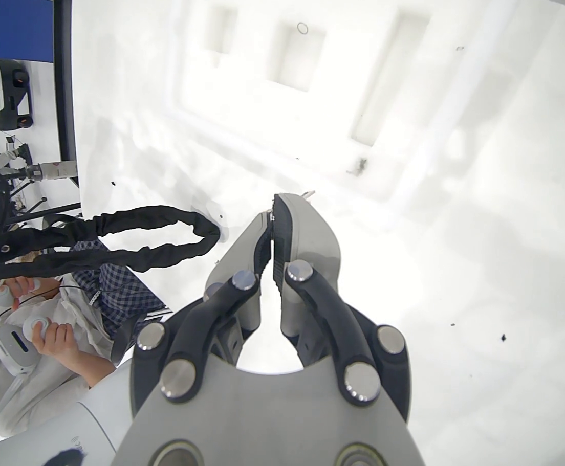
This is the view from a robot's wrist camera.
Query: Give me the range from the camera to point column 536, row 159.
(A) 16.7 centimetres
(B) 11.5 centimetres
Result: A
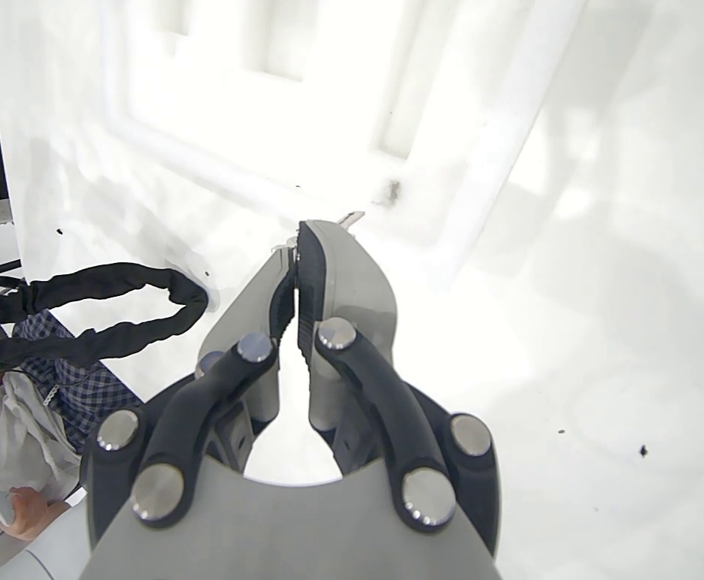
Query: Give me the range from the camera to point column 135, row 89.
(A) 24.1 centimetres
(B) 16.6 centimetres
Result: A
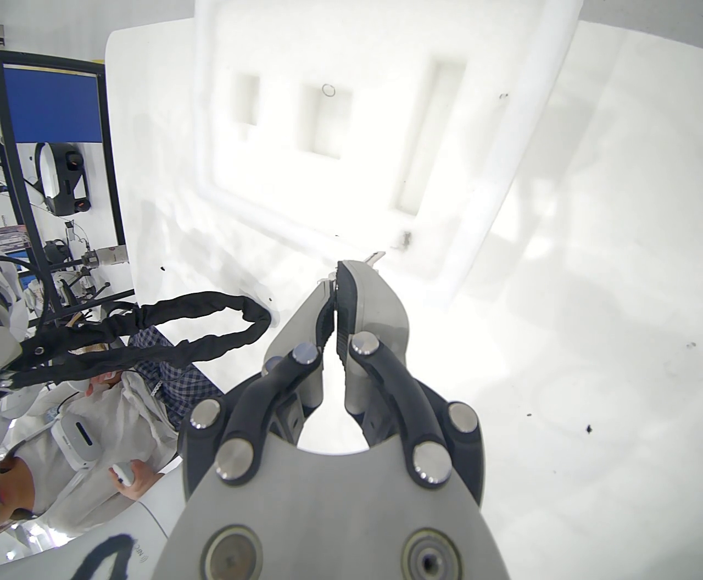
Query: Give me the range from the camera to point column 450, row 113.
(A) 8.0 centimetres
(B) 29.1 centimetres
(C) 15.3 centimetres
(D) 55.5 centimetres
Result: C
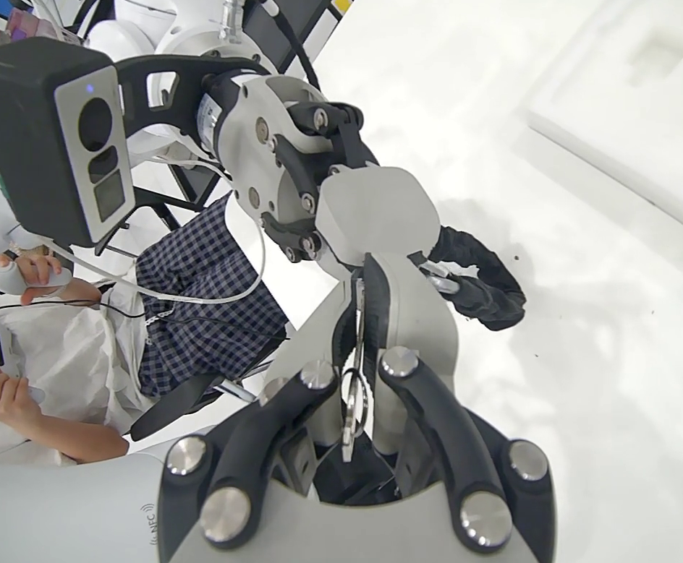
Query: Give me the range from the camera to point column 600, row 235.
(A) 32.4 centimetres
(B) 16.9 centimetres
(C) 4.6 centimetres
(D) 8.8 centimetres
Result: A
